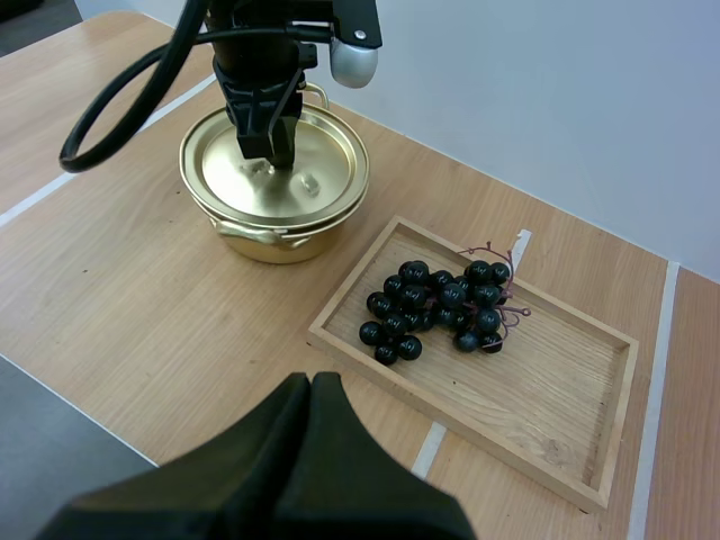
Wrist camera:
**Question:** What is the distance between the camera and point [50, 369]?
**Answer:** Point [50, 369] sits about 13.4 in away.

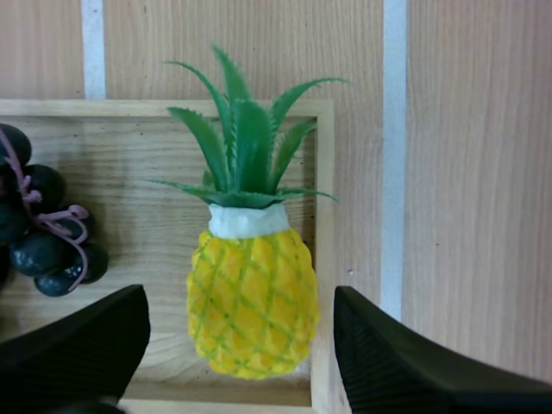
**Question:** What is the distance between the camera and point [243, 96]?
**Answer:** Point [243, 96] sits about 4.6 in away.

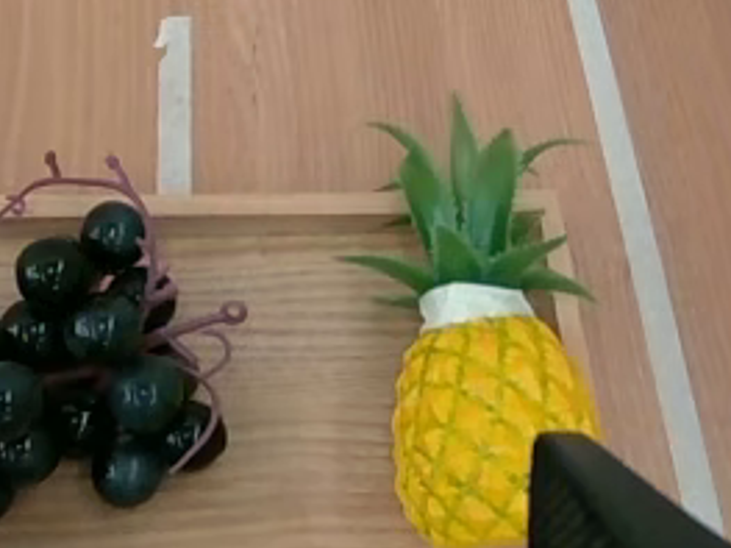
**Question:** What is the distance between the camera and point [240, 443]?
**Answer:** Point [240, 443] sits about 13.1 in away.

